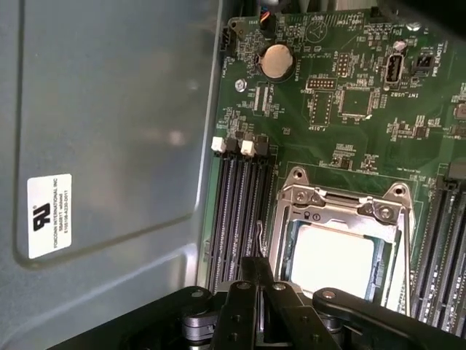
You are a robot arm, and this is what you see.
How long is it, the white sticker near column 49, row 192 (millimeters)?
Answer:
Approximately 30 mm.
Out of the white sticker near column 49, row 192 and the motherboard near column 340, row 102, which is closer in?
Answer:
the white sticker
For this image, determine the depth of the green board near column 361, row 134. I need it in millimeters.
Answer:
The green board near column 361, row 134 sits about 161 mm away.
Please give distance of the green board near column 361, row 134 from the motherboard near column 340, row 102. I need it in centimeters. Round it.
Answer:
Around 2 cm.
